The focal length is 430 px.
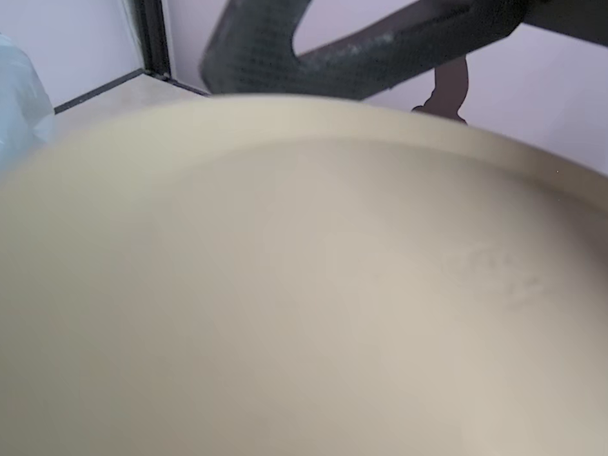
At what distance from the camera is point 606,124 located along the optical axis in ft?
1.94

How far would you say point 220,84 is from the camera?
7.2 cm

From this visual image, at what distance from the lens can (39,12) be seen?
27.79 inches

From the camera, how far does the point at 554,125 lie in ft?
2.06

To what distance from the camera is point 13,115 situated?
14.3 centimetres

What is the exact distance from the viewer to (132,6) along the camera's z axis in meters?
0.82

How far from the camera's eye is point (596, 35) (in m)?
0.09

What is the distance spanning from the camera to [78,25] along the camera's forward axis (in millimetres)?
756
